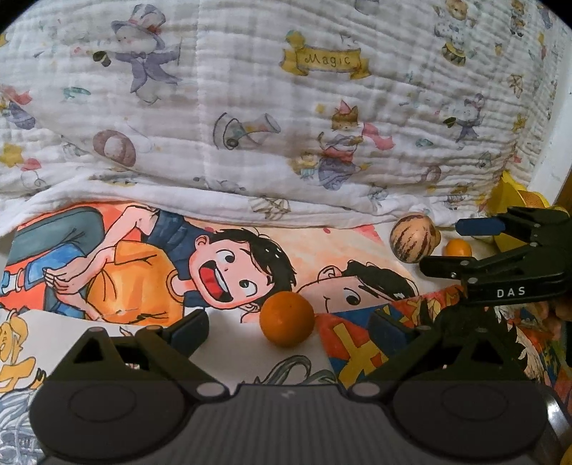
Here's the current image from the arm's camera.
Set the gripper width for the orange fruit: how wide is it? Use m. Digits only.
0.034

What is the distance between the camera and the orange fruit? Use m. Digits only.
0.148

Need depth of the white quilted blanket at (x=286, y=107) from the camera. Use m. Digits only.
0.168

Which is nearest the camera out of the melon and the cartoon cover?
cartoon cover

